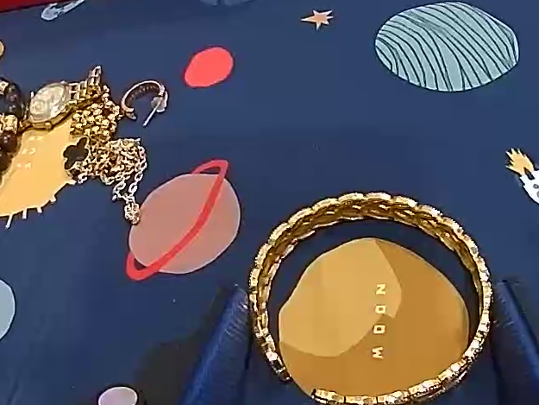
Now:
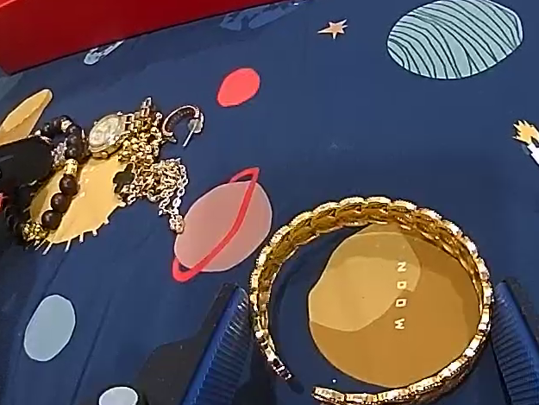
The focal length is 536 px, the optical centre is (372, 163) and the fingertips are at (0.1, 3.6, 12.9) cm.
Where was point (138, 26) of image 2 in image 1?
out of view
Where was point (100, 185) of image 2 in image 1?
[47, 157]
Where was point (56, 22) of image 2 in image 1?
out of view
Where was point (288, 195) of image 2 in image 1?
[259, 196]
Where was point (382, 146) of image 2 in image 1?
[366, 155]
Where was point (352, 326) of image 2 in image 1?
[327, 351]
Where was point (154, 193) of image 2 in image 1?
[108, 174]
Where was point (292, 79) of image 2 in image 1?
[270, 66]
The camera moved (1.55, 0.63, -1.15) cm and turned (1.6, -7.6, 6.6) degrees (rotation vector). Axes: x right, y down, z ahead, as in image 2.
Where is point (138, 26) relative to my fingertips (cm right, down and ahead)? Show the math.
In image 1: out of view, so can't triangulate
Depth ≈ 25.8 cm
Right of the camera ≈ -12.4 cm
Down from the camera ≈ -7.3 cm
Offset = (right, down, depth) - fingertips = (-12.4, -7.3, 25.8) - (0.1, 3.6, 12.9) = (-12.5, -10.9, 12.9) cm
Between the fingers? no
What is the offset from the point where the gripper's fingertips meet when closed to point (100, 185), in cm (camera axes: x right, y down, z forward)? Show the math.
In image 1: (47, 157)
Lens distortion: too large to triangulate
Depth ≈ 19.5 cm
Right of the camera ≈ -10.9 cm
Down from the camera ≈ 0.9 cm
Offset = (right, down, depth) - fingertips = (-10.9, 0.9, 19.5) - (0.1, 3.6, 12.9) = (-11.0, -2.7, 6.6) cm
Between the fingers? no
